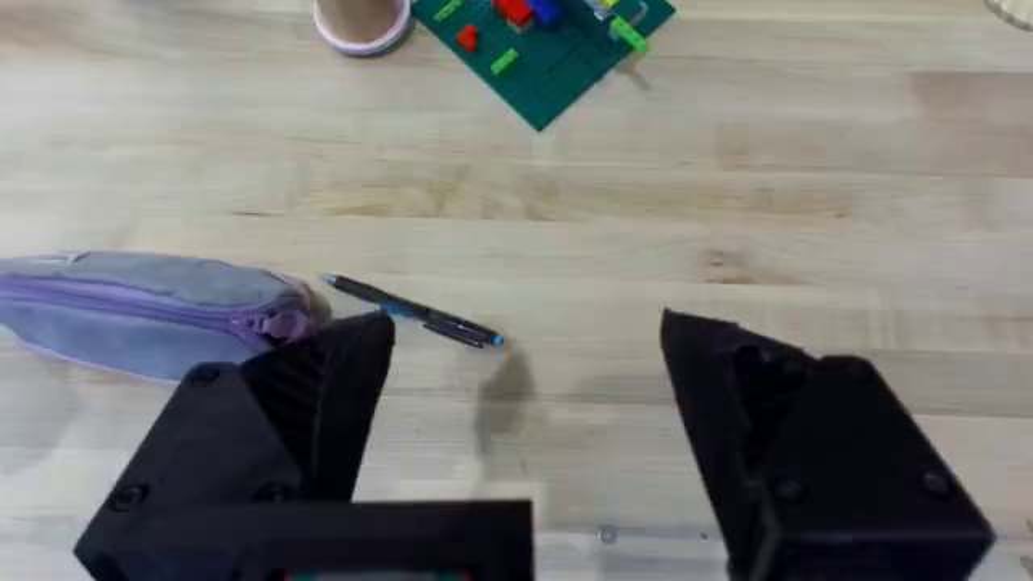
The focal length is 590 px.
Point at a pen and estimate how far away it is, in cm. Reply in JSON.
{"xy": [449, 325], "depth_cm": 43.2}
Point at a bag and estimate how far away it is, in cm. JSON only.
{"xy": [146, 315], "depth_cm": 35.6}
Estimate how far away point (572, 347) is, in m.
0.435
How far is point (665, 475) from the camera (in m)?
0.413
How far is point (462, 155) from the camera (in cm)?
47.1
